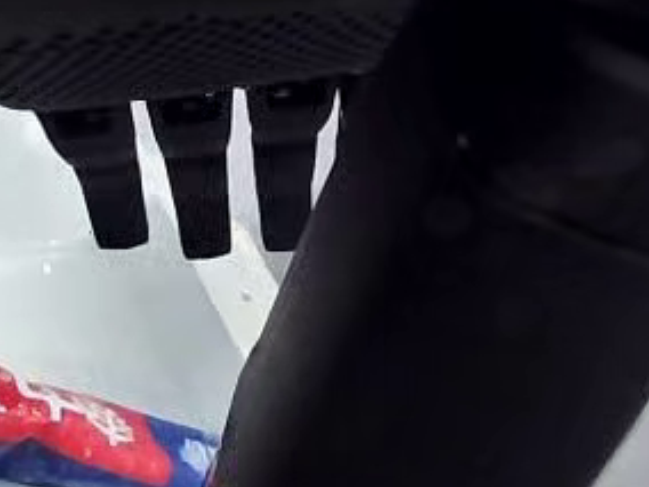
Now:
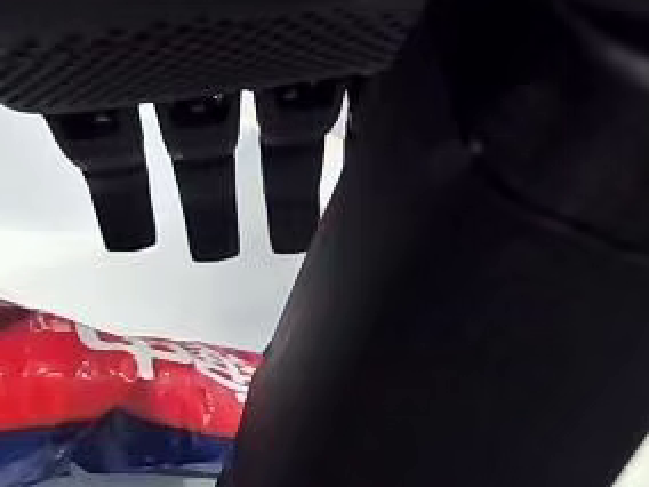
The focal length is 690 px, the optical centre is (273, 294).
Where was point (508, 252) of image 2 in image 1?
on the gripper
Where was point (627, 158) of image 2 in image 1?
on the gripper
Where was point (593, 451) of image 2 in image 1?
on the gripper
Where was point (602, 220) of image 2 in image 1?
on the gripper
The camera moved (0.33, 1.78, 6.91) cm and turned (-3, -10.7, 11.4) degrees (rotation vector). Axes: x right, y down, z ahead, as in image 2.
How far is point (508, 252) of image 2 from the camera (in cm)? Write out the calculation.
Same point in image 1: it moves with the camera, so can't triangulate
Depth ≈ 4.7 cm
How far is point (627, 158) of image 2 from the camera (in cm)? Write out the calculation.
Same point in image 1: it moves with the camera, so can't triangulate
Depth ≈ 4.3 cm
